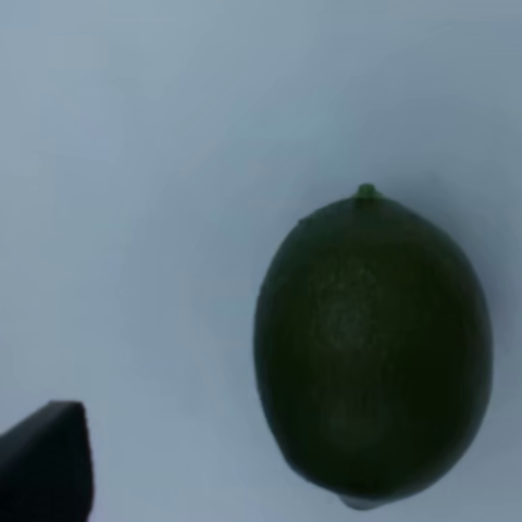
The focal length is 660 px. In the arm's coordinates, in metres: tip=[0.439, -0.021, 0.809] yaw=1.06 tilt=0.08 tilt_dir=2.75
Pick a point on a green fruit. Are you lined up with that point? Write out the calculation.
Green fruit: pixel (374, 332)
Going straight down, the gripper lands at: (329, 376)
Gap right in the image: about 0.009 m
Gap up in the image: about 0.010 m
Image right, in the arm's axes = (cos(yaw), sin(yaw)) = (cos(1.06), sin(1.06)) = (0.489, 0.872)
Image up, in the arm's axes = (-sin(yaw), cos(yaw)) = (-0.872, 0.489)
Move = gap right * image right + gap up * image up = 0.009 * (0.489, 0.872) + 0.010 * (-0.872, 0.489) = (-0.004, 0.013) m
New position = tip + move = (0.439, -0.021) + (-0.004, 0.013) = (0.435, -0.008) m
Distance to move = sqrt((-0.004)^2 + 0.013^2) = 0.014 m
Lined up (within 0.02 m)? 0.014 < 0.02, so yes
